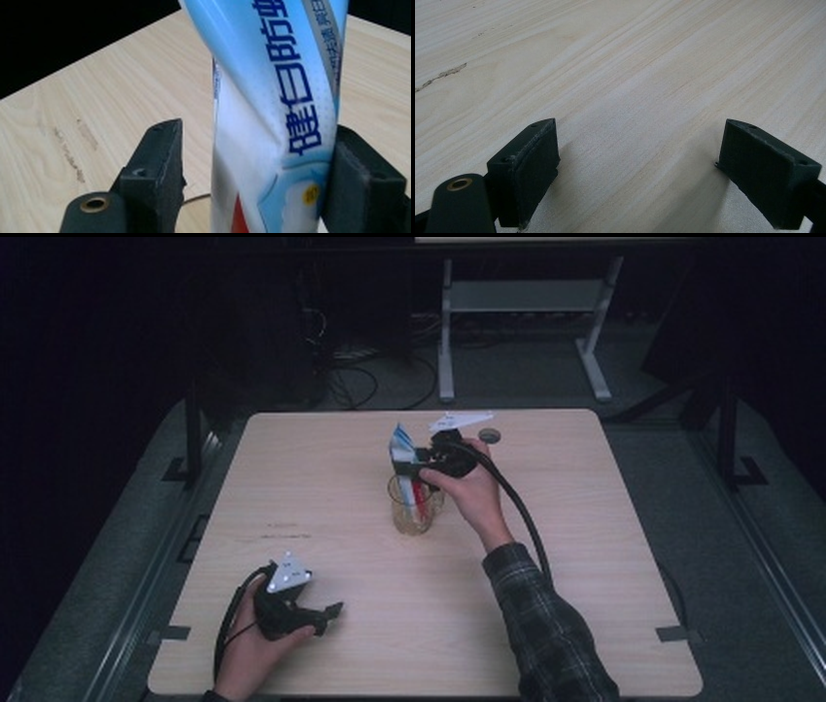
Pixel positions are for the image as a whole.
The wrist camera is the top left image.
1. Measure point (84, 76) to the tube at pixel (275, 90), straight line.
A. 0.38 metres
B. 0.24 metres
A.
2. Is point (328, 19) more in the foreground than point (71, 163)?
A. Yes
B. No
A.
3. How far apart, point to point, are point (229, 170) and point (71, 163)?
A. 0.49 metres
B. 0.26 metres
C. 0.93 metres
B.
4. How distant is point (277, 155) from point (238, 155)? A rough figure will do.
0.01 metres
5. depth from camera for point (229, 170)
A. 0.04 metres
B. 0.02 metres
C. 0.08 metres
D. 0.17 metres
C.
